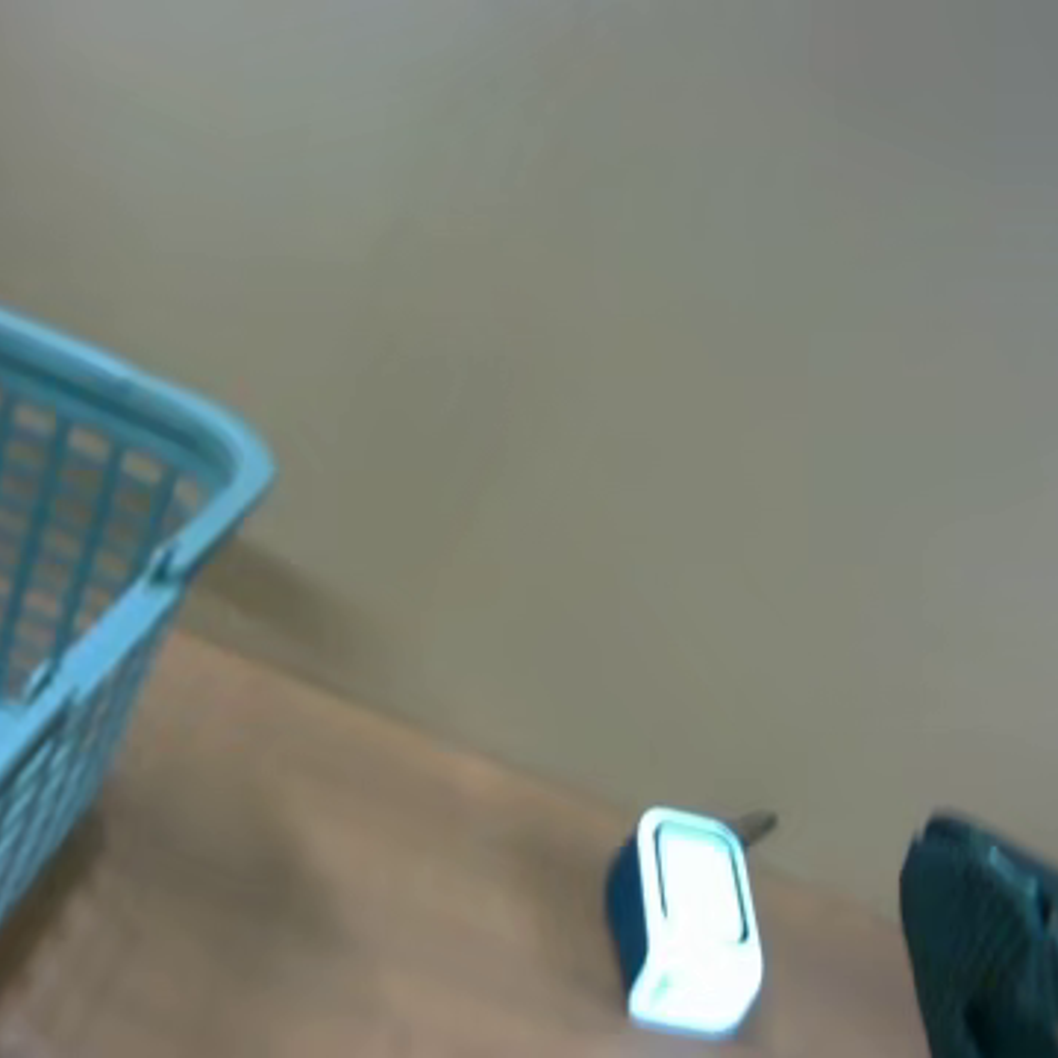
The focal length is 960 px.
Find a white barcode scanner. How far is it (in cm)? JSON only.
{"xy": [683, 924], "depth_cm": 63.9}
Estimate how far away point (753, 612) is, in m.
0.712
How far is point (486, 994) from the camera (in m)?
0.619
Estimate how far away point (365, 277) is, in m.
0.649
